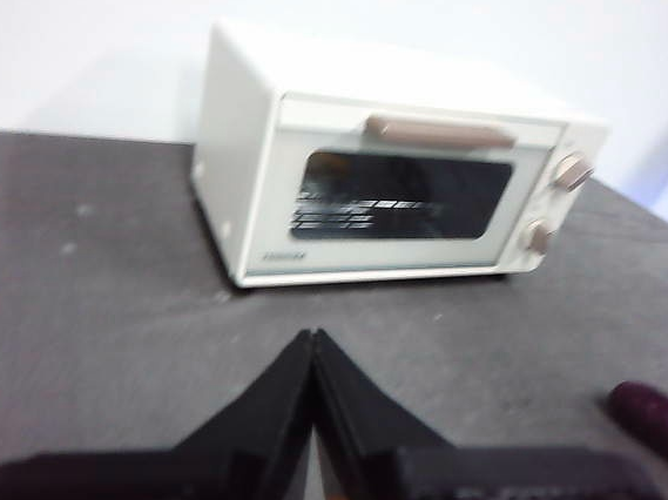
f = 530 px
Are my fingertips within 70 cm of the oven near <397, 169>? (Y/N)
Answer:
Y
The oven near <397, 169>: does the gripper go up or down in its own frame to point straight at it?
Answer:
down
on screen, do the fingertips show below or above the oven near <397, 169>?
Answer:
below
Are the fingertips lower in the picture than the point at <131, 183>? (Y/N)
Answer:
Y
